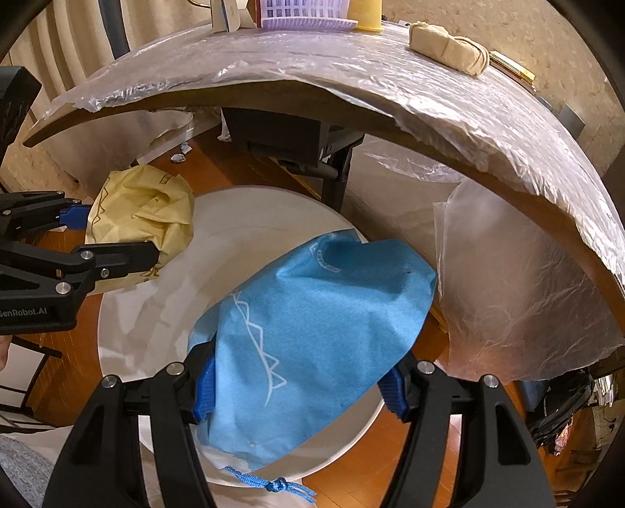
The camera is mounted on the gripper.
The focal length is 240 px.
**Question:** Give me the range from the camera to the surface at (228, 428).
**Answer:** 74 mm

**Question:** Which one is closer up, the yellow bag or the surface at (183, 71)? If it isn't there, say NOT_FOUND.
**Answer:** the surface at (183, 71)

